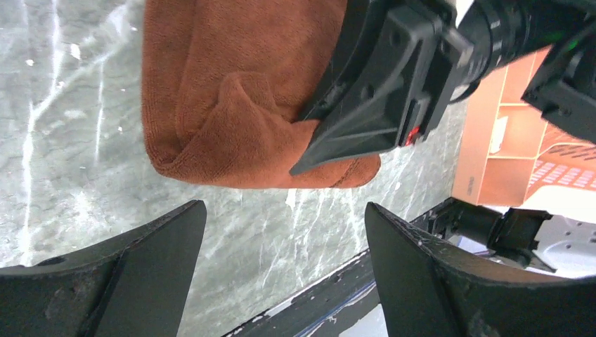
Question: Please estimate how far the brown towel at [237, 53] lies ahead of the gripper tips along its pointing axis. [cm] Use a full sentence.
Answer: The remaining forward travel before the fingers are even with the brown towel at [237, 53] is 9.5 cm.

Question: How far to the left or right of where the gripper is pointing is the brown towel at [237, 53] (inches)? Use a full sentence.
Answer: Taken left-right from the claw, the brown towel at [237, 53] is located 1.3 in to the left.

